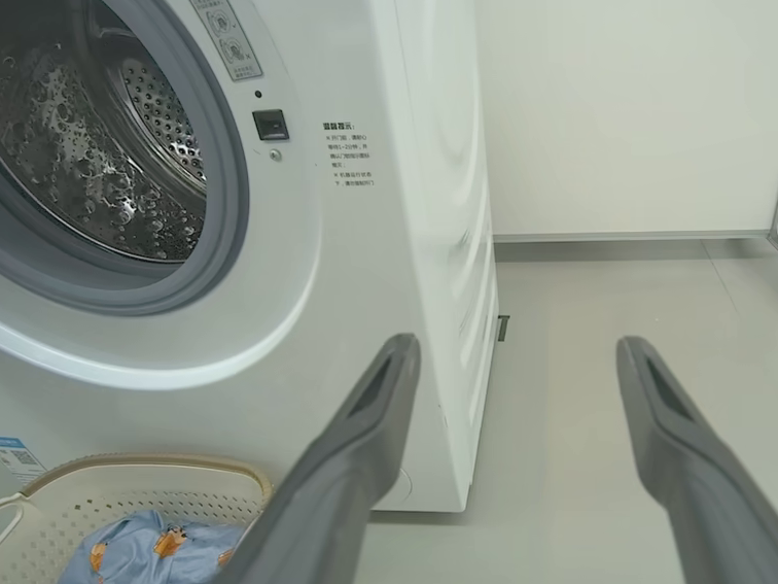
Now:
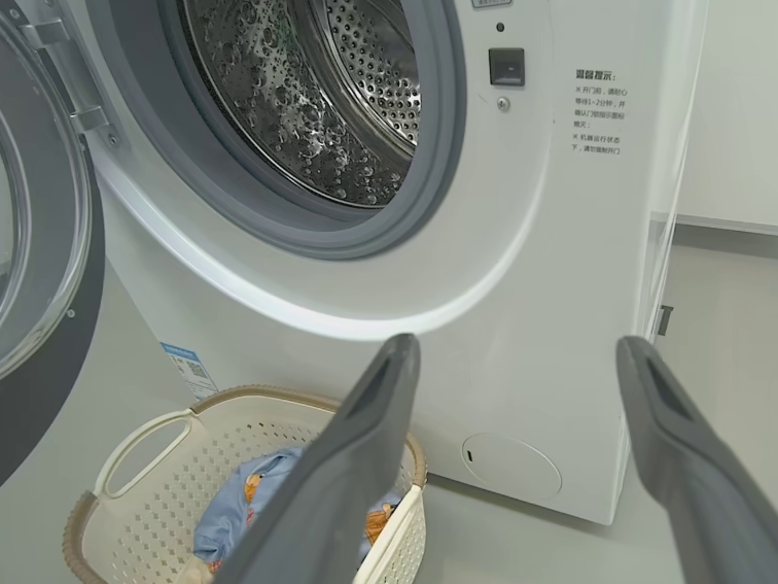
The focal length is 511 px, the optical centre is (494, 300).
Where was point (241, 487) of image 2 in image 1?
[87, 561]
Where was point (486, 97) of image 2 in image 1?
[259, 150]
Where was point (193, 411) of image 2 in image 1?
[24, 494]
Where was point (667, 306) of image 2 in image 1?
[504, 315]
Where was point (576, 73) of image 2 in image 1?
[324, 126]
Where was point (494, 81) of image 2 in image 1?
[263, 137]
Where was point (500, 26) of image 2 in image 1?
[258, 93]
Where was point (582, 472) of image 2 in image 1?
[425, 468]
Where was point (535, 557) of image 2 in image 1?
[401, 560]
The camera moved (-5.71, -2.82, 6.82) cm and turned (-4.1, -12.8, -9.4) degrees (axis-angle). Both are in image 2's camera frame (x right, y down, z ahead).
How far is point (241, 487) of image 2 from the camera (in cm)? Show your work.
Match in image 1: (87, 561)
Lens distortion: too large to triangulate
Estimated depth ≈ 49.1 cm
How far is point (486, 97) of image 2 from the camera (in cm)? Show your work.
Match in image 1: (259, 150)
Lens distortion: small
Corrected for the turn = (259, 150) rotated by (4.1, 12.8, 9.4) degrees = (410, 95)
Disparity in x = 410 - 486 = -76 px
Pixels from centre = 410 - 494 = -84 px
Depth = (focal length · move right - pixels from centre · move ahead) / disparity = (511 · (-5.71) - (-84) · 6.82) / (-76) = (-2917.81 - (-572.88)) / (-76) = -2344.93 / (-76) = 30.9 cm
